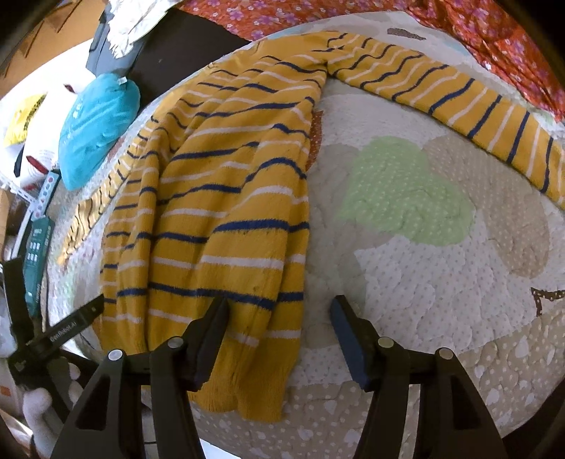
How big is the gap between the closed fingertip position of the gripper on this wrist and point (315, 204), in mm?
68

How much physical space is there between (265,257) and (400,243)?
8.0 cm

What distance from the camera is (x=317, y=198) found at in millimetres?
144

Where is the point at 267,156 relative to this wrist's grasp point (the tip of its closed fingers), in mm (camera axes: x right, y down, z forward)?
(-8, -93, 6)

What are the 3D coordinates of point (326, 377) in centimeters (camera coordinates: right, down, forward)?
(2.6, 7.5, 10.2)

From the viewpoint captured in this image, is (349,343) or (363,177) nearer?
(349,343)

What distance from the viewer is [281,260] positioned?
113 millimetres

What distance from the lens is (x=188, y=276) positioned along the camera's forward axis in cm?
14.3

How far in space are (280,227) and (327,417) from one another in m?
0.115

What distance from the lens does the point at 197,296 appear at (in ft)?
0.402

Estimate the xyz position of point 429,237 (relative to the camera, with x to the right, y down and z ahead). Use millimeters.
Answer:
(91, -4, 108)

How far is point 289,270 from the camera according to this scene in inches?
4.62

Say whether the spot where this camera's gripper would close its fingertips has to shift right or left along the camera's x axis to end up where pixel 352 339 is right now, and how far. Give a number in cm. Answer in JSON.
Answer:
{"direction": "right", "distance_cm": 2.9}

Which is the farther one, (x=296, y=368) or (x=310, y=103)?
(x=310, y=103)

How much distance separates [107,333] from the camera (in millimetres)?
166

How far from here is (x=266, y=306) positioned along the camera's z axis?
0.107m

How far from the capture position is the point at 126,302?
134 mm

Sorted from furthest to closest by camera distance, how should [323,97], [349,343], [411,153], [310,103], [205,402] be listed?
[323,97] → [310,103] → [411,153] → [205,402] → [349,343]

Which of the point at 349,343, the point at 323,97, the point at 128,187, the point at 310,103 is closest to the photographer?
the point at 349,343

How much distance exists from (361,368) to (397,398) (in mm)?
21

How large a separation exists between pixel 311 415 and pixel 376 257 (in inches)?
4.02

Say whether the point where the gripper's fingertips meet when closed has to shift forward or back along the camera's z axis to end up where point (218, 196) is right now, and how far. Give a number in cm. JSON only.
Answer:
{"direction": "forward", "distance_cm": 2.6}

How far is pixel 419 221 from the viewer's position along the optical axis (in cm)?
11.4

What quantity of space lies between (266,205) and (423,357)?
0.360 ft

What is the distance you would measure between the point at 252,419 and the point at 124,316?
0.125 metres

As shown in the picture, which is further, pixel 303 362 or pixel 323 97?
pixel 323 97

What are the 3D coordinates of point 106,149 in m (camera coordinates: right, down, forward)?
(-0.491, -0.267, 0.429)
